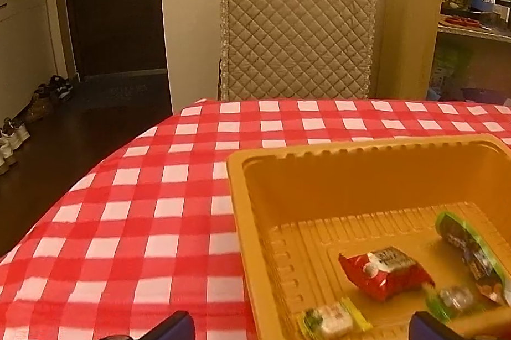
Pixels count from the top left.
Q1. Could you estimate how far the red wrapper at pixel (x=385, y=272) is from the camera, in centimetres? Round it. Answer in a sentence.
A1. The red wrapper at pixel (x=385, y=272) is at a depth of 28 cm.

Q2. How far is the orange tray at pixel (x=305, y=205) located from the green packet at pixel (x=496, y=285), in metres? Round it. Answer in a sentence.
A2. The Euclidean distance from the orange tray at pixel (x=305, y=205) to the green packet at pixel (x=496, y=285) measures 0.18 m.

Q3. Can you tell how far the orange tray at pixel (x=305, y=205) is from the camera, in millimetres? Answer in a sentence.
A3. From the lens, the orange tray at pixel (x=305, y=205) is about 369 mm away.

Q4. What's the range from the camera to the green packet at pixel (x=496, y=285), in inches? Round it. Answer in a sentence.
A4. The distance between the lens and the green packet at pixel (x=496, y=285) is 11 in.

